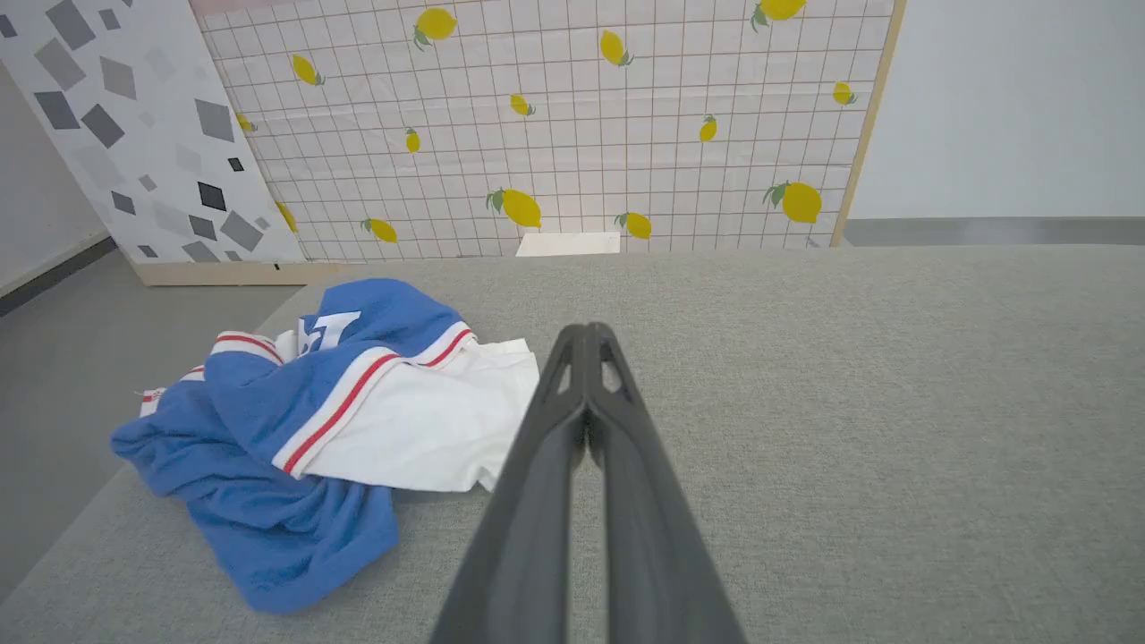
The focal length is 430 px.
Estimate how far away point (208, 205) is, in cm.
102.0
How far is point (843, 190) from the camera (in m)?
0.866
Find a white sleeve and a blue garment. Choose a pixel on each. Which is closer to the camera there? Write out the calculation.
White sleeve: at (427, 436), depth ≈ 24.2 cm
Blue garment: at (296, 530), depth ≈ 21.6 cm
Compare the depths: 21.6 < 24.2
Answer: blue garment
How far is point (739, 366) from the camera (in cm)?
29.6
